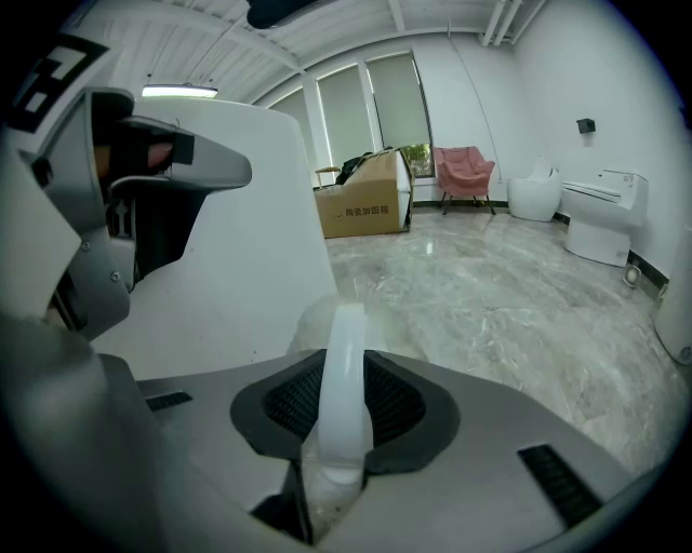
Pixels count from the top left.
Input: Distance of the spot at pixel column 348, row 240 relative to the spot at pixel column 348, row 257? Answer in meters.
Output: 0.37 m
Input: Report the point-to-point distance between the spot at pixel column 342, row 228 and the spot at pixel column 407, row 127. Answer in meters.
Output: 2.08 m
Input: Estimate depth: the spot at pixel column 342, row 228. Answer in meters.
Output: 1.44 m
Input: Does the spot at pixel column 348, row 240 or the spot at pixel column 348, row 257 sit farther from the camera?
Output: The spot at pixel column 348, row 240
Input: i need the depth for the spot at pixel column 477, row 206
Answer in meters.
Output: 1.90 m
